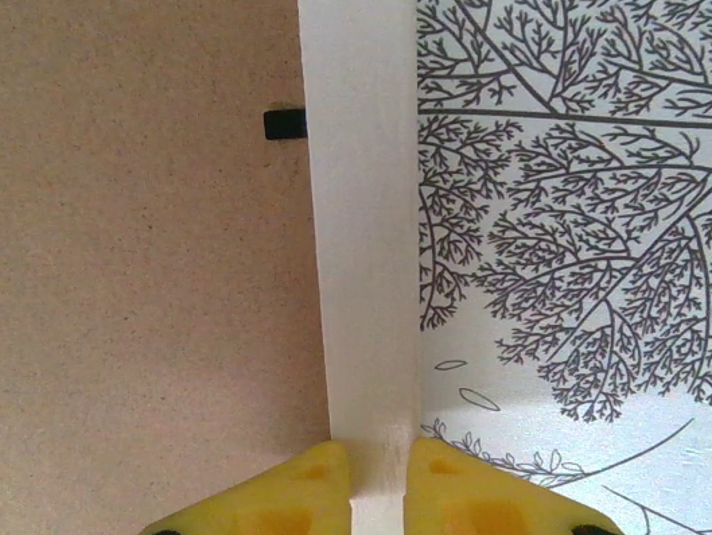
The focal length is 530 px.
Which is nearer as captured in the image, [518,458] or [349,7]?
[349,7]

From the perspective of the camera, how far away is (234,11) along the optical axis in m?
0.082

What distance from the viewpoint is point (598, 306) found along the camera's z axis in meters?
0.095

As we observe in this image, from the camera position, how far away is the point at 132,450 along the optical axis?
0.361 feet

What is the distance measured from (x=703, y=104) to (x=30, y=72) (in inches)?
4.34

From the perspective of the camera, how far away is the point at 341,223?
0.084 m

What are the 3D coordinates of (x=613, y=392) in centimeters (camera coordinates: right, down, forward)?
(5.0, 2.4, 10.1)

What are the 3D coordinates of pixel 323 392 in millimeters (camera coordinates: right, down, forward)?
(-6, 24, 102)

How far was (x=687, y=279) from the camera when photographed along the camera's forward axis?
0.092m

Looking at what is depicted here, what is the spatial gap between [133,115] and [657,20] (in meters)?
0.085

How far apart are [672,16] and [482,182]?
0.037m

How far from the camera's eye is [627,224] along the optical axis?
0.090m

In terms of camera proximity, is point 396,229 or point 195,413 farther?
point 195,413

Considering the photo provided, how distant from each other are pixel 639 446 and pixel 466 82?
7.9 centimetres

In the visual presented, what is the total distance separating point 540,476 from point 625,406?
2.3cm

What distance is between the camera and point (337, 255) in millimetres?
85

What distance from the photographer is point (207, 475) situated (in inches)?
4.36

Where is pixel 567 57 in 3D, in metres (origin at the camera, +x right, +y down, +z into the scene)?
(0.033, -0.033, 0.082)

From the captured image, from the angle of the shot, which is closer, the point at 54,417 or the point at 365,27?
the point at 365,27

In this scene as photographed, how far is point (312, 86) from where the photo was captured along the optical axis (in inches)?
3.12

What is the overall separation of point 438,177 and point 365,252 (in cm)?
1.9
